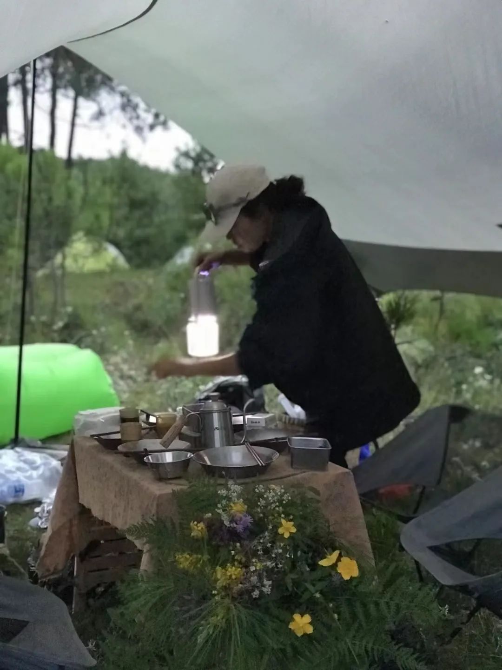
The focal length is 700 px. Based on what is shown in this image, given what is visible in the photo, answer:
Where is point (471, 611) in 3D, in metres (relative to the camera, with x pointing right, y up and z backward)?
(0.69, -0.87, -2.19)

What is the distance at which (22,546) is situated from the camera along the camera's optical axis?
2814 millimetres

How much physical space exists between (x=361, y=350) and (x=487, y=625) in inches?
39.2

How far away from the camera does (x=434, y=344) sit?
18.6 ft

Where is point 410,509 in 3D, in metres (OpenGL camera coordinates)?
(0.72, -0.78, -3.15)

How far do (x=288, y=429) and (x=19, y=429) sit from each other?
2089 millimetres

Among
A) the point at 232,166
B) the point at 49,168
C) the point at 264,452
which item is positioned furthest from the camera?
the point at 49,168

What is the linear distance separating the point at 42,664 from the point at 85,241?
5244 mm

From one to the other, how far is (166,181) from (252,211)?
178 inches

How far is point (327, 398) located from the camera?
2471mm

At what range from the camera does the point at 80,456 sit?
7.06ft

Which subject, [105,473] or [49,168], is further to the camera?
[49,168]

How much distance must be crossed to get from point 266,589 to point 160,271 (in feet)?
17.8

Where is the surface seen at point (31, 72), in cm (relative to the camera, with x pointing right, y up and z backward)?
(-97, 117, -311)

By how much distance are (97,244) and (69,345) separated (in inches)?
80.7

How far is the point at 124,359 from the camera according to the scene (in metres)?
6.32

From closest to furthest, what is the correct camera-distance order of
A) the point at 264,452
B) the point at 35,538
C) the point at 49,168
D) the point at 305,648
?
the point at 305,648 → the point at 264,452 → the point at 35,538 → the point at 49,168

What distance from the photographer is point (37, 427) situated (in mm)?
4031

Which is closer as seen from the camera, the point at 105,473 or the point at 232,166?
the point at 105,473

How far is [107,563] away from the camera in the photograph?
92.4 inches

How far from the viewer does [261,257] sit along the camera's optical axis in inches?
101

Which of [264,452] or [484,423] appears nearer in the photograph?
[264,452]

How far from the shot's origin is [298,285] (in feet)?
7.45
